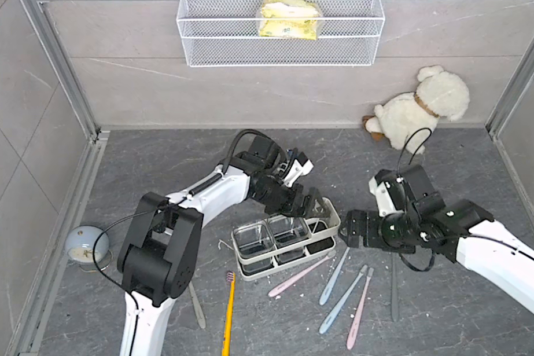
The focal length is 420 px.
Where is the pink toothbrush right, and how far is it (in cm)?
(355, 319), 87.6 cm
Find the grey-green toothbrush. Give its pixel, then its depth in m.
(197, 304), 0.894 m
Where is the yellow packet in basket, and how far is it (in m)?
(286, 17), 0.891 m
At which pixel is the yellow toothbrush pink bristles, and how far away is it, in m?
(225, 352), 0.832 m
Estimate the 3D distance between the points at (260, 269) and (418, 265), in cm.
35.9
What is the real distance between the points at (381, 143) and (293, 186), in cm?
41.3
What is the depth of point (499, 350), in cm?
84.2
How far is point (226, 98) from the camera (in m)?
1.201
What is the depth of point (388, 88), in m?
1.159
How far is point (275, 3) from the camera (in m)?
0.889
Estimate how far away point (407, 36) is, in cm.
104.6
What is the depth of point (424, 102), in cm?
109.2
